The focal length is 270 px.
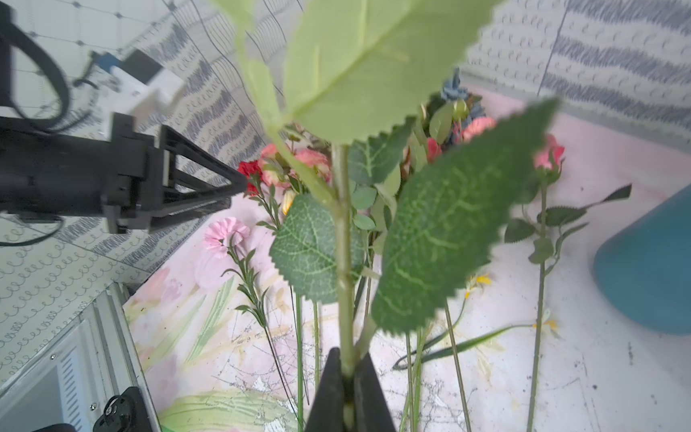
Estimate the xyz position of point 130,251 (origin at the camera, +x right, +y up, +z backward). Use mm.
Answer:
(-415, -63, -520)

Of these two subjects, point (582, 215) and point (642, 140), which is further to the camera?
point (642, 140)

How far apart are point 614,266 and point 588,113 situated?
264 mm

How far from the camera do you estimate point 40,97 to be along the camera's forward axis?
34.1 centimetres

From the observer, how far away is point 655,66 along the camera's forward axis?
331mm

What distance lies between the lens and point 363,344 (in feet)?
0.285

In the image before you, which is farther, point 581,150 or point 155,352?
point 155,352

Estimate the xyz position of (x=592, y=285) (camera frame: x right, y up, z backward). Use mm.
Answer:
(278, -73, -307)

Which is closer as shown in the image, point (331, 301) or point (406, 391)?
point (331, 301)

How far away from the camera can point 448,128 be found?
0.382 metres

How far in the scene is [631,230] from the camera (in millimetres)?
259

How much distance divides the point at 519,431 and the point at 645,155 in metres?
0.359

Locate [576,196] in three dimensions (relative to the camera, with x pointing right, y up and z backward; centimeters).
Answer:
(30.3, 2.5, -35.5)

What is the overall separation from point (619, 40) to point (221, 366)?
26.13 inches

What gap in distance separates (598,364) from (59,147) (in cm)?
49.5

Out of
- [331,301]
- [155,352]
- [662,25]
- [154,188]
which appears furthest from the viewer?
[155,352]

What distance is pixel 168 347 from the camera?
1.405ft

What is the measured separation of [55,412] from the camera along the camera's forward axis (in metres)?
0.429

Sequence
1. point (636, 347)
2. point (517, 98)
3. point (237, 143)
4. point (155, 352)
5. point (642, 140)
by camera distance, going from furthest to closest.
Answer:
point (237, 143), point (517, 98), point (155, 352), point (642, 140), point (636, 347)

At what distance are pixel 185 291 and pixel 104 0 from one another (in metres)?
0.400

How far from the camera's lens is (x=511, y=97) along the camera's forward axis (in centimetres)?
46.4

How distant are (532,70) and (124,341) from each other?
0.795 metres

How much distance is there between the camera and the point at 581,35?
359 millimetres
